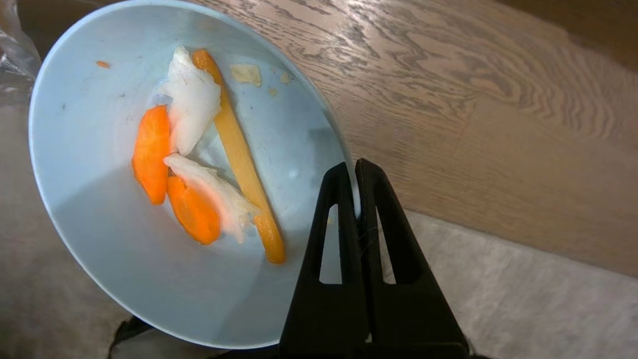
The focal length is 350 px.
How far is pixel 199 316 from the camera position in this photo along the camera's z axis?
14.2 centimetres

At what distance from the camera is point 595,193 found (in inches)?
30.34

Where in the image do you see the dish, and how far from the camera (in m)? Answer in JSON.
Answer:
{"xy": [112, 219], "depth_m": 0.149}

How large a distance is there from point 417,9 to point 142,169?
2.053ft

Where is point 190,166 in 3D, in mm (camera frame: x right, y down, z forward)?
(-53, -5, 147)

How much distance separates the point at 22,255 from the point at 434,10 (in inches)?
38.98

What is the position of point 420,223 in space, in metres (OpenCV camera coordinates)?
(0.225, 0.098, 0.783)

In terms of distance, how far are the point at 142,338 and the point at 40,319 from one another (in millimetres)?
462

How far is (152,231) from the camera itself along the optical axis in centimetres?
15.8

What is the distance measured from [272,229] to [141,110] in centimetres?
7.6

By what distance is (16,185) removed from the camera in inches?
28.68

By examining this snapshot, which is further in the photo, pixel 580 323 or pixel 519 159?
pixel 580 323

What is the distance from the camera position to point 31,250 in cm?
77.5

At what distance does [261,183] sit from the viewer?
0.158 meters

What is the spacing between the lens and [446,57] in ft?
2.188

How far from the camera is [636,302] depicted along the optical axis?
0.877 m

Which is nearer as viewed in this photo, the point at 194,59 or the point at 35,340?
the point at 194,59

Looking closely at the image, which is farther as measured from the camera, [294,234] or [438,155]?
[438,155]
